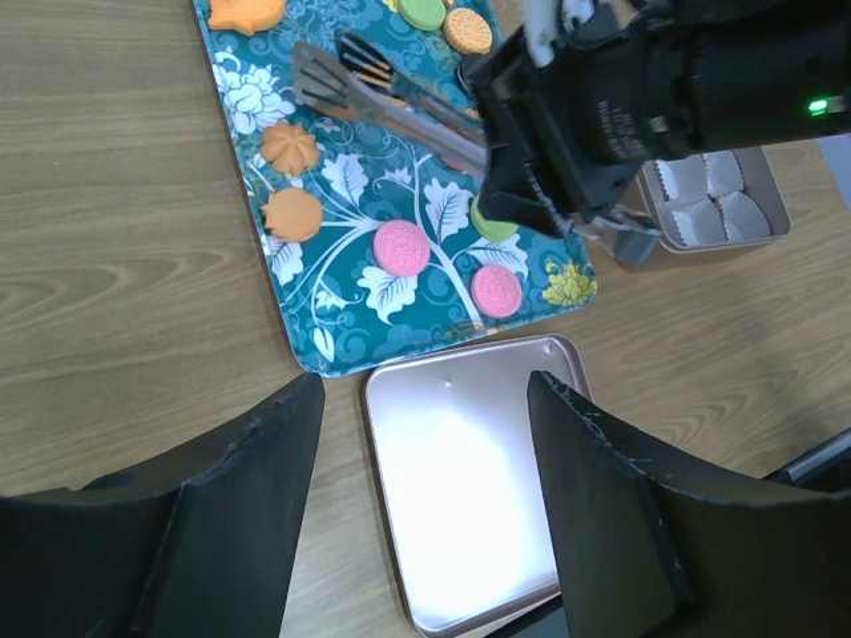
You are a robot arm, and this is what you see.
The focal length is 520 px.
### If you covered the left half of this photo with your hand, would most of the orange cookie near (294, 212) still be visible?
no

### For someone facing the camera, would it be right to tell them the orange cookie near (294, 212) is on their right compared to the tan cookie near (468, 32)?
yes

